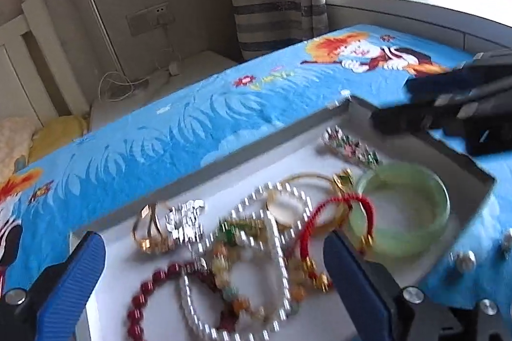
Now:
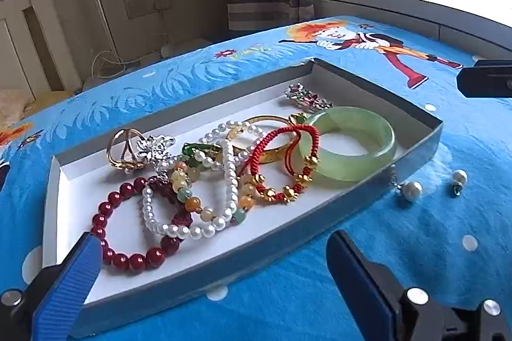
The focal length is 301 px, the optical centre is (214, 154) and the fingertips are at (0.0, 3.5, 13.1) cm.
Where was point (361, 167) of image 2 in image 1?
[417, 243]
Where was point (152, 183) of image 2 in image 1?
[189, 269]
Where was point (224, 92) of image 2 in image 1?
[255, 146]
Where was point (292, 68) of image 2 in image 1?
[327, 109]
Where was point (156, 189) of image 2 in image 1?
[193, 274]
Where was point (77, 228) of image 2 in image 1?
[110, 320]
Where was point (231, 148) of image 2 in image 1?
[275, 225]
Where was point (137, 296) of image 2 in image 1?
out of view
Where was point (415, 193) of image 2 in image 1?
[469, 264]
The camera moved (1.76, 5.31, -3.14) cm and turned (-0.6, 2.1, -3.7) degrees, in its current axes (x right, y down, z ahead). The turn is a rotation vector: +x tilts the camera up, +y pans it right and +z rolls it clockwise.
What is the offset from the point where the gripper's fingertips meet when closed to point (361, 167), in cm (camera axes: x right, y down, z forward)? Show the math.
In image 1: (417, 243)
Lens distortion: too large to triangulate
Depth ≈ 18.5 cm
Right of the camera ≈ 9.9 cm
Down from the camera ≈ 0.9 cm
Offset = (right, down, depth) - fingertips = (9.9, 0.9, 18.5) - (0.0, 3.5, 13.1) = (9.9, -2.6, 5.4) cm
Between the fingers? no
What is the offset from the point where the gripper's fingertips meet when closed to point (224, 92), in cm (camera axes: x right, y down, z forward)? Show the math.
In image 1: (255, 146)
Lens distortion: small
Without the rotation = (255, 146) rotated by (0.6, -2.1, 3.7) degrees = (244, 145)
Shift in y = 145 - 92 = 53 px
Pixels from centre = 145 - 154 = -9 px
Depth = (focal length * move down - pixels from centre * move ahead) / shift = (301 * 5.31 - (-9) * (-3.14)) / 53 = (1598.31 - 28.26) / 53 = 1570.05 / 53 = 29.6 cm
Right of the camera = (x - centre x) * depth / focal length = (224 - 214) * 29.6 / 301 = 1.0 cm
Down from the camera = (y - centre y) * depth / focal length = (92 - 154) * 29.6 / 301 = -6.1 cm
Offset = (right, down, depth) - fingertips = (1.0, -6.1, 29.6) - (0.0, 3.5, 13.1) = (1.0, -9.6, 16.5) cm
Between the fingers? no
